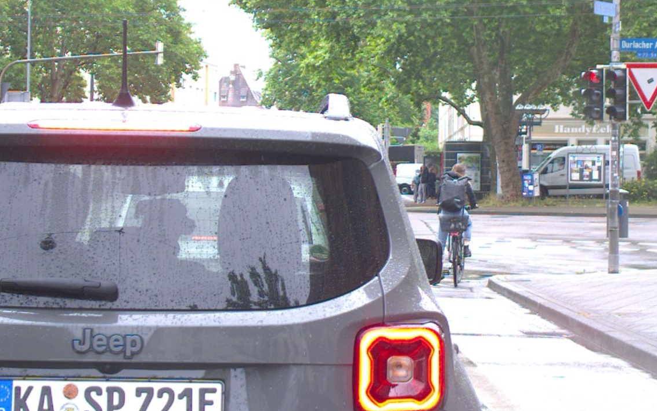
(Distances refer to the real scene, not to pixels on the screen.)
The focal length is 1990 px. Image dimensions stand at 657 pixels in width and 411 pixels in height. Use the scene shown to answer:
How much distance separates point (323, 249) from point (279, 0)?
70.7 meters

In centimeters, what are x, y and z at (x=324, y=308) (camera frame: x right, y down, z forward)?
(-1, 23, 445)

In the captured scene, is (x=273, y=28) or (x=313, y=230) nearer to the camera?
(x=313, y=230)

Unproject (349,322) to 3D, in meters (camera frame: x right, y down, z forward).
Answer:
(0.05, 0.26, 4.49)

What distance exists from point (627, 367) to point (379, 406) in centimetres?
1185

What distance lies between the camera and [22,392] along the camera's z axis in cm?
437

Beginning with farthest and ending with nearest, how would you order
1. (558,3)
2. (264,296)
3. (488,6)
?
1. (488,6)
2. (558,3)
3. (264,296)

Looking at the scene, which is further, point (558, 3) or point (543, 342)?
point (558, 3)

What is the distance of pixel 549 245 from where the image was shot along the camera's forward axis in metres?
37.8

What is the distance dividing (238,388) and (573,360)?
484 inches

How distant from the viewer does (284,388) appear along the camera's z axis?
4378mm

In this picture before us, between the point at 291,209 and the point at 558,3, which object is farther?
the point at 558,3

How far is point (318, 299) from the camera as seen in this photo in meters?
4.44

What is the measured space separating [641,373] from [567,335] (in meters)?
3.67

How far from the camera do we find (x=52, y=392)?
14.3 ft

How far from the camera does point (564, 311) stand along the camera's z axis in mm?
21272

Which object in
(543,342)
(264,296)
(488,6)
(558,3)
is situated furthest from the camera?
(488,6)

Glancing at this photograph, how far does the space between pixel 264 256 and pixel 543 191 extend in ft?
237

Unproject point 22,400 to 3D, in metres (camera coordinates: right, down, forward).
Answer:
(-0.67, 0.43, 4.37)

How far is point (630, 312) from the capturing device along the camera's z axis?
67.1ft

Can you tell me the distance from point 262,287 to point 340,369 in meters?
0.27

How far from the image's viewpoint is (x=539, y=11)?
7417 centimetres

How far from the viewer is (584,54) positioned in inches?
3052
